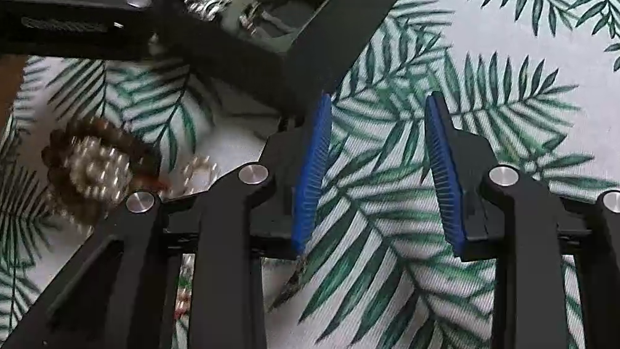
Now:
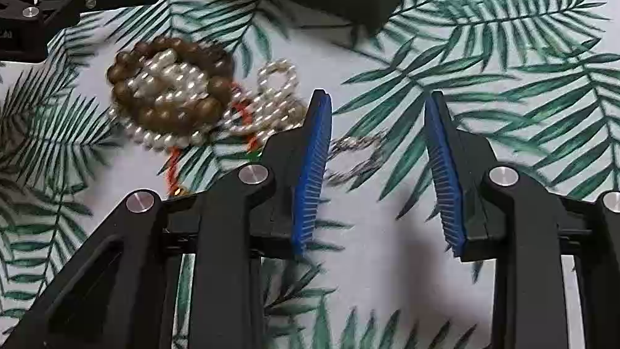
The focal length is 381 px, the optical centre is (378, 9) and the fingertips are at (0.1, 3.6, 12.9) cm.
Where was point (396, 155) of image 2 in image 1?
[318, 277]
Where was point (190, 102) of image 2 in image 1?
[114, 201]
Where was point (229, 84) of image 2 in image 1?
[153, 181]
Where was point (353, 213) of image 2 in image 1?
[273, 331]
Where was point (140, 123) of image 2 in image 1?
[73, 214]
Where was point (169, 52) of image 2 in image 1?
[95, 140]
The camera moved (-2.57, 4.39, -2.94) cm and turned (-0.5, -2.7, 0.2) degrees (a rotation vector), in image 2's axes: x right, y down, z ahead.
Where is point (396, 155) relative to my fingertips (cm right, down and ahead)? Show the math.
In image 1: (318, 277)
Lens distortion: too large to triangulate
Estimated depth ≈ 15.6 cm
Right of the camera ≈ 0.8 cm
Down from the camera ≈ 6.3 cm
From the fingertips = (right, down, depth) − fingertips = (0.8, 6.3, 15.6) − (0.1, 3.6, 12.9) = (0.7, 2.7, 2.7) cm
Between the fingers? no
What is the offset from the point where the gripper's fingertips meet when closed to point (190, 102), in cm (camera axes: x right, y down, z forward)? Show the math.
In image 1: (114, 201)
Lens distortion: too large to triangulate
Estimated depth ≈ 16.3 cm
Right of the camera ≈ -9.0 cm
Down from the camera ≈ 4.4 cm
From the fingertips = (right, down, depth) − fingertips = (-9.0, 4.4, 16.3) − (0.1, 3.6, 12.9) = (-9.1, 0.8, 3.4) cm
Between the fingers? no
